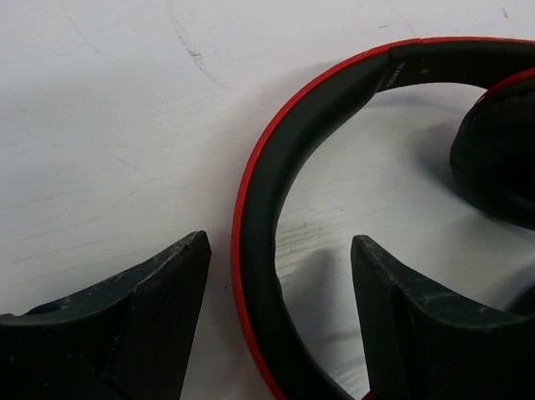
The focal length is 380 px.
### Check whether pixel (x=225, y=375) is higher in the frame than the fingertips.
No.

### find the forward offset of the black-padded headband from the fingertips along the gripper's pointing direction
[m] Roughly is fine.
0.06 m.

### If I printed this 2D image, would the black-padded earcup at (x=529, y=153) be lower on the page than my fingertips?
No.

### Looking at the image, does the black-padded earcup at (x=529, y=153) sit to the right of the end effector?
Yes.

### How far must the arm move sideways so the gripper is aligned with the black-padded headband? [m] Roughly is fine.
0.08 m to the right.

